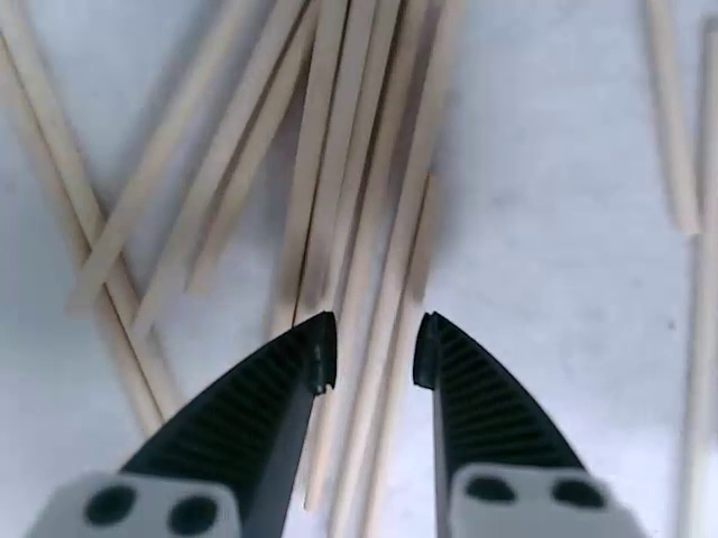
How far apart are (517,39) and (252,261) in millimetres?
86

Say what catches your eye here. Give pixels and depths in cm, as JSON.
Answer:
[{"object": "loose chopsticks", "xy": [361, 131], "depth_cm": 12.2}]

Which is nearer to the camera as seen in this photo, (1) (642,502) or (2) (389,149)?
(2) (389,149)

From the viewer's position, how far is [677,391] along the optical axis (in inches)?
5.95

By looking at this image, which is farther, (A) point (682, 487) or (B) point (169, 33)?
(A) point (682, 487)

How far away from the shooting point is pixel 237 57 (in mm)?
118

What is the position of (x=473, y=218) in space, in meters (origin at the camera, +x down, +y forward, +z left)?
(-0.014, 0.133, -0.028)

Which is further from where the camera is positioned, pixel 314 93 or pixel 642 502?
pixel 642 502

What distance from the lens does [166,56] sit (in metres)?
0.118

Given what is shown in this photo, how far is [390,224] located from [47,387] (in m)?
0.104

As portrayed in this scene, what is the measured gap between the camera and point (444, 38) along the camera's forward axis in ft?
0.389

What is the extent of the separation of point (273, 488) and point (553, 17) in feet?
0.396

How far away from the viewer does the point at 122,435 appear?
14.4cm

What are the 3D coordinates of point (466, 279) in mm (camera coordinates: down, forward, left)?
(3, 137, -27)

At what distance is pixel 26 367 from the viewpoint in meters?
0.137

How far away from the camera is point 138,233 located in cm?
12.7

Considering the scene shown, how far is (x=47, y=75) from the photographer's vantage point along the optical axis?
0.118m
